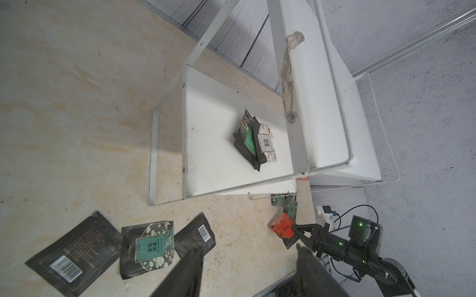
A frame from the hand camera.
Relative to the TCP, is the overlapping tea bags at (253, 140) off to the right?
Yep.
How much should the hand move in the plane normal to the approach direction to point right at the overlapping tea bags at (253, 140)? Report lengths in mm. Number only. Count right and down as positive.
(20, 30)
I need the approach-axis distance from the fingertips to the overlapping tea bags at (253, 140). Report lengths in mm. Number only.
238
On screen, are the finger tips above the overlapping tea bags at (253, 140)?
Nope.
